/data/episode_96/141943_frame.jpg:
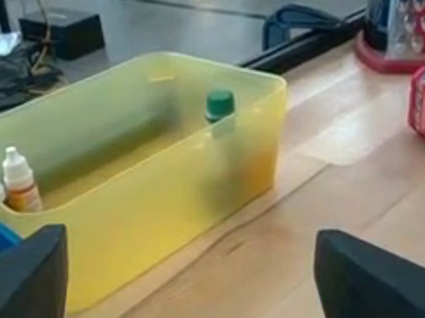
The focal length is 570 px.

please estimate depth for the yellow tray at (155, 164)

0.28 m

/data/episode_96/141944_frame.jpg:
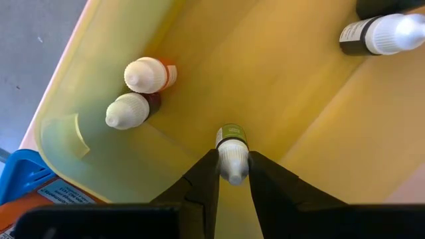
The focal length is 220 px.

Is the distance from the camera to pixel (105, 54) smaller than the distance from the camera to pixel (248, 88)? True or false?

true

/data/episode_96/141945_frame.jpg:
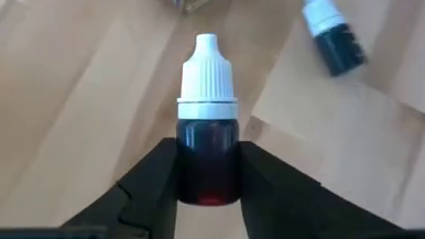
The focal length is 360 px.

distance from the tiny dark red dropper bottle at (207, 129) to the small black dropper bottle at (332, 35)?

0.12 m

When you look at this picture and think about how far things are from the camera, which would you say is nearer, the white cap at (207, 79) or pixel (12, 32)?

the white cap at (207, 79)

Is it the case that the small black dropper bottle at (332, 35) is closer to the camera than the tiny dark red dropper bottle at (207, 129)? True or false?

false

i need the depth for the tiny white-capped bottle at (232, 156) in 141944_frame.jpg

0.11 m

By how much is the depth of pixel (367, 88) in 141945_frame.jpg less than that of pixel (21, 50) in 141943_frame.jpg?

2.97 m

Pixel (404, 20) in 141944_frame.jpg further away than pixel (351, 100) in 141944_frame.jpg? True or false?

false

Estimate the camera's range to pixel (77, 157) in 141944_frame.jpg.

0.09 m

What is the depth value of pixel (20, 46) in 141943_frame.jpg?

3.15 m

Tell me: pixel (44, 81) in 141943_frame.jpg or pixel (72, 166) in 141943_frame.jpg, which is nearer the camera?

pixel (72, 166) in 141943_frame.jpg

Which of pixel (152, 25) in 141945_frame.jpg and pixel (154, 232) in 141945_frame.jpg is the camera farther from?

pixel (152, 25) in 141945_frame.jpg

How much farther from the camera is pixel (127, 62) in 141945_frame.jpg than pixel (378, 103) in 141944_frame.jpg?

0.05 m

